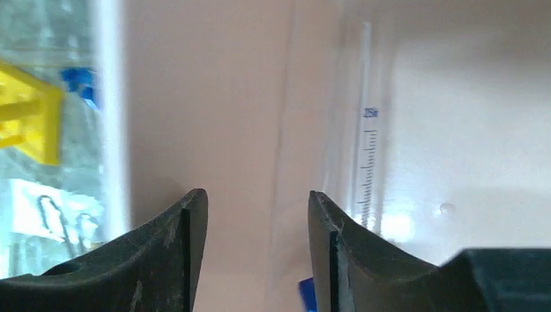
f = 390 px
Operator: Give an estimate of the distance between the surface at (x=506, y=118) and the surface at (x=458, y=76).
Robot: ~3.2 centimeters
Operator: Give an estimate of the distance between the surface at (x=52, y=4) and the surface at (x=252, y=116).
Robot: ~25.4 centimeters
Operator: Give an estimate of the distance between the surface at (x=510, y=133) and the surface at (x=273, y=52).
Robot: ~12.7 centimeters
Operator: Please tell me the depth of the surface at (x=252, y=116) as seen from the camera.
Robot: ~18.1 centimeters
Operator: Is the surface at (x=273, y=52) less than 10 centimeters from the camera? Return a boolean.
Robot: False
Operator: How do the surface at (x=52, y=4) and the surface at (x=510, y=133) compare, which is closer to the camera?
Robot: The surface at (x=510, y=133)
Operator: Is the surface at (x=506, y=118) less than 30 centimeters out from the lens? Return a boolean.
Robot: True
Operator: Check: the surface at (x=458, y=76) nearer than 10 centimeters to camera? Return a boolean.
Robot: False
